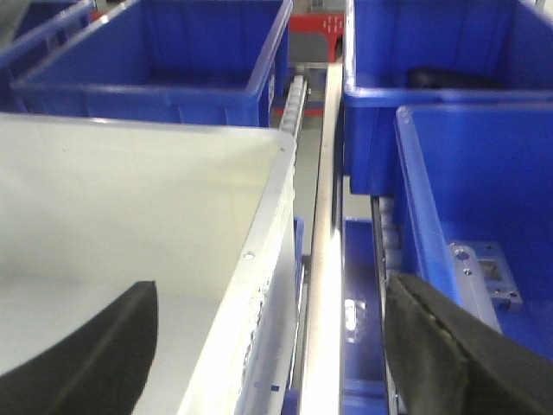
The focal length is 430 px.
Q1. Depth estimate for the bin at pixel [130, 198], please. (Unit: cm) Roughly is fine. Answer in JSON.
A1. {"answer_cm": 43}

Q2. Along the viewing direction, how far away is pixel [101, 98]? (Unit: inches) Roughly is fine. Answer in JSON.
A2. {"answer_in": 23}

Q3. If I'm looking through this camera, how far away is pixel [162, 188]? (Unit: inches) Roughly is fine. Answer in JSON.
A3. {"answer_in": 16}

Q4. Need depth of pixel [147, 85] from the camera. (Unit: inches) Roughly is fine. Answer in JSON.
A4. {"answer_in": 39}

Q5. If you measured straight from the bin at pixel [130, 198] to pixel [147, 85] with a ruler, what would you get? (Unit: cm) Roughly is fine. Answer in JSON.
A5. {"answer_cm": 63}

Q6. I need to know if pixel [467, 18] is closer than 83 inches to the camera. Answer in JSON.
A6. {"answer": true}

